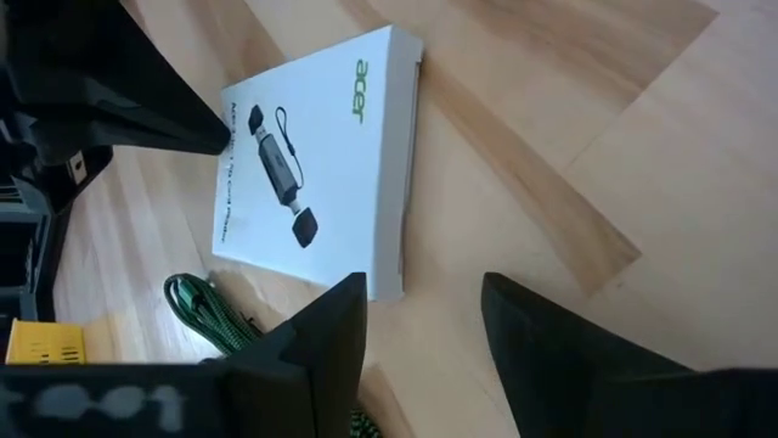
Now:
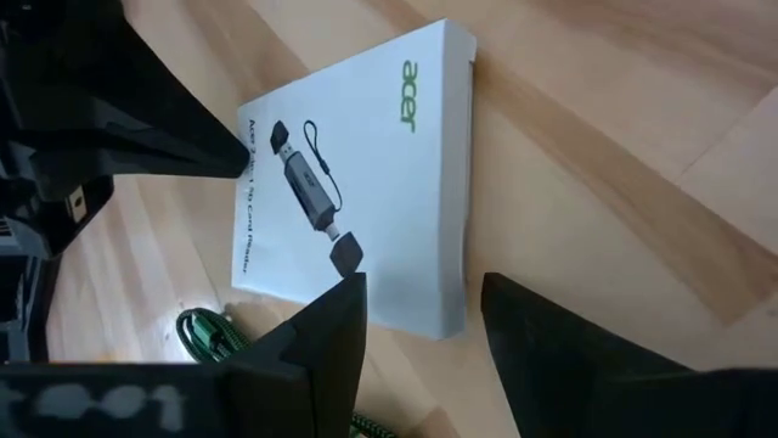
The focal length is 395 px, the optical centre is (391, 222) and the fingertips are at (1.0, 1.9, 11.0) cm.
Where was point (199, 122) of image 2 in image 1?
[184, 102]
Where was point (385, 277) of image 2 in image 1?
[335, 247]
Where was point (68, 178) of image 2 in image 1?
[66, 145]
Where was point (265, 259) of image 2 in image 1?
[241, 230]
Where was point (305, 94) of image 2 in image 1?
[279, 82]
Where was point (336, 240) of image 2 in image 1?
[297, 214]
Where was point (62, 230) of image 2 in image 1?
[61, 195]
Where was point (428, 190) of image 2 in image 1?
[370, 173]
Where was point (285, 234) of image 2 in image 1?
[256, 207]
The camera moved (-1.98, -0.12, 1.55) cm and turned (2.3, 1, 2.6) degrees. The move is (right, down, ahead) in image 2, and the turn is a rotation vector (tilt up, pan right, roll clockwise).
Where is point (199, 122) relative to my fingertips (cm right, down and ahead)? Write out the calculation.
Same point in image 1: (184, 102)
Lens distortion: small
Without the rotation = (184, 102) rotated by (-2.3, -1, -2.6) degrees = (173, 128)
Disparity in x = 173 − 199 = -26 px
Pixels from centre = 173 − 391 = -218 px
Depth = (focal length × move right − pixels from centre × move ahead) ÷ disparity = (395 × (-1.98) − (-218) × 1.55) ÷ (-26) = (-782.1 − (-337.9)) ÷ (-26) = -444.2 ÷ (-26) = 17.1 cm
Right of the camera = (x − centre x) × depth ÷ focal length = (199 − 391) × 17.1 ÷ 395 = -8.3 cm
Down from the camera = (y − centre y) × depth ÷ focal length = (122 − 222) × 17.1 ÷ 395 = -4.3 cm
Offset = (right, down, depth) − fingertips = (-8.3, -4.3, 17.1) − (1.0, 1.9, 11.0) = (-9.3, -6.2, 6.1) cm
Would closing now pinch that exact spot? no
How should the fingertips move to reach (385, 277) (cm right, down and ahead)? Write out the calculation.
Same point in image 1: (335, 247)
Lens distortion: small
Without the rotation = (335, 247) rotated by (-2.3, -1, -2.6) degrees = (329, 266)
Disparity in x = 329 − 385 = -56 px
Pixels from centre = 329 − 391 = -62 px
Depth = (focal length × move right − pixels from centre × move ahead) ÷ disparity = (395 × (-1.98) − (-62) × 1.55) ÷ (-56) = (-782.1 − (-96.1)) ÷ (-56) = -686 ÷ (-56) = 12.2 cm
Right of the camera = (x − centre x) × depth ÷ focal length = (385 − 391) × 12.2 ÷ 395 = -0.2 cm
Down from the camera = (y − centre y) × depth ÷ focal length = (277 − 222) × 12.2 ÷ 395 = 1.7 cm
Offset = (right, down, depth) − fingertips = (-0.2, 1.7, 12.2) − (1.0, 1.9, 11.0) = (-1.2, -0.2, 1.2) cm
Would closing now pinch that exact spot? maybe
